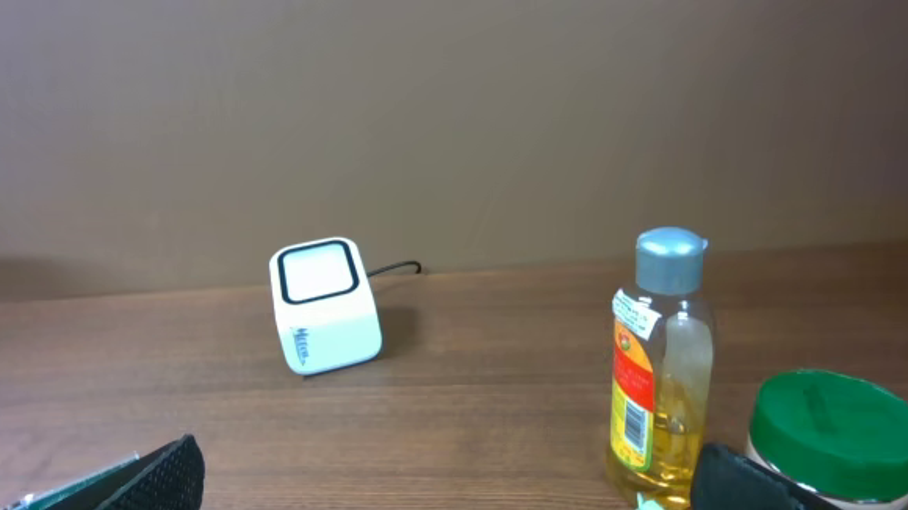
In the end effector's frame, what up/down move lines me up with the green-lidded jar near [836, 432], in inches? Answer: Down: 3.1 in.
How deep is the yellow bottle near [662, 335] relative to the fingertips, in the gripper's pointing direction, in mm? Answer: Approx. 154 mm.
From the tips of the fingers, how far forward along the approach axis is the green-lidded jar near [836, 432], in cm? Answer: Approx. 9.8 cm.
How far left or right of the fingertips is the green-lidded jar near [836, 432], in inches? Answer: Right: 6.5 in.
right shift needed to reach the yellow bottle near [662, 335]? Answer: Yes.
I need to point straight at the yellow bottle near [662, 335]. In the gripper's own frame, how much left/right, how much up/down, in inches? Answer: Right: 4.3 in, then down: 2.5 in.
